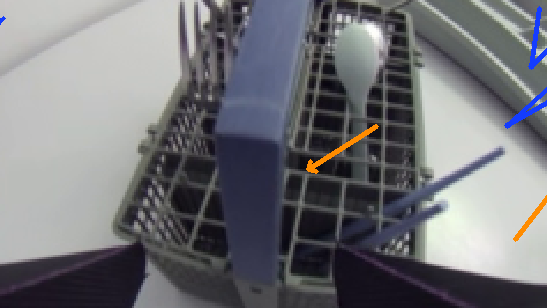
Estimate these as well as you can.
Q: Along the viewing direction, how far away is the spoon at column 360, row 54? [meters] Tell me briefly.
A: Depth: 0.193 m.
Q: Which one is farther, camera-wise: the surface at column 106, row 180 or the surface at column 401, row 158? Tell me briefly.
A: The surface at column 106, row 180, I'd say.
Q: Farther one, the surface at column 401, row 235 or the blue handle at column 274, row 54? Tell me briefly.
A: The surface at column 401, row 235, by depth.
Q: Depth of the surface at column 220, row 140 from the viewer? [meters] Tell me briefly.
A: I'd estimate 0.086 m.
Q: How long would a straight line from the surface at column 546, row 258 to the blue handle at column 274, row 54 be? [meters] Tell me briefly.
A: 0.329 m
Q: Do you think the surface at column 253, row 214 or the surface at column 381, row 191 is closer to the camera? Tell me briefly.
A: Should be the surface at column 253, row 214.
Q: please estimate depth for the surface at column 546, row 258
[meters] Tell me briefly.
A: Maybe 0.264 m.
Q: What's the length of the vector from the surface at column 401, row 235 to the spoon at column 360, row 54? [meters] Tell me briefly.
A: Just about 0.098 m.
